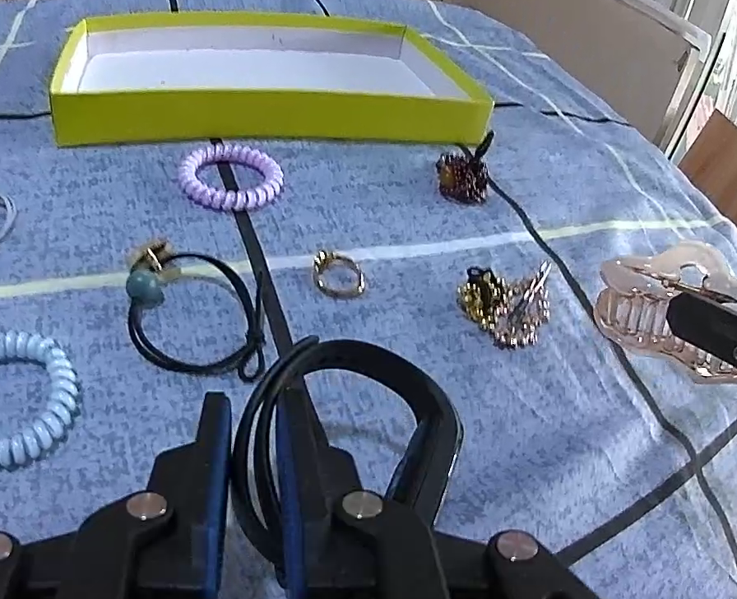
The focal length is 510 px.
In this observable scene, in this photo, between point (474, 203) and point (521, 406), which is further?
point (474, 203)

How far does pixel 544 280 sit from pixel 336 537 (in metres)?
0.203

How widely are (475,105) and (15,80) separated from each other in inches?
12.92

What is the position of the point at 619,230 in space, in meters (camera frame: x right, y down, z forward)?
(0.175, -0.043, 0.315)

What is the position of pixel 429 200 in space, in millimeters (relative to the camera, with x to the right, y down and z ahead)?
(35, -54, 277)

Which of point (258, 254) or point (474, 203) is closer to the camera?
point (258, 254)

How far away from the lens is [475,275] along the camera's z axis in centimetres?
22.9

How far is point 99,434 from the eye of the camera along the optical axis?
142mm

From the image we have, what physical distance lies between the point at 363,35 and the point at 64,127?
0.271 m

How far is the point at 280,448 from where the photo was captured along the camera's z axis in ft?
0.317

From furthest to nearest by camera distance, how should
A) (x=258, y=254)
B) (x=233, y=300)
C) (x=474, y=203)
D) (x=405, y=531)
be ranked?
(x=474, y=203) > (x=258, y=254) > (x=233, y=300) > (x=405, y=531)

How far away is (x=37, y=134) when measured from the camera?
0.778 ft

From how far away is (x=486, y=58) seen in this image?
0.502 metres

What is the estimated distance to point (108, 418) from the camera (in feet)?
0.480

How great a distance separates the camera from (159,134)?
25.7 cm

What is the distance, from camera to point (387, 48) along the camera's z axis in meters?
0.412

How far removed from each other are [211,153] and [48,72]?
174mm

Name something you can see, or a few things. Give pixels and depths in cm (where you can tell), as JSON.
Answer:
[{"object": "purple coil tie", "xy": [231, 178]}, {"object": "black band", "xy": [384, 359]}, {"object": "light blue coil tie", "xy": [7, 410]}, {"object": "teal bead", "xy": [146, 287], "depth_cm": 17.7}, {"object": "gold ring", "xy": [338, 274]}, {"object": "yellow tray", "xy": [258, 118], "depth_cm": 26.9}]
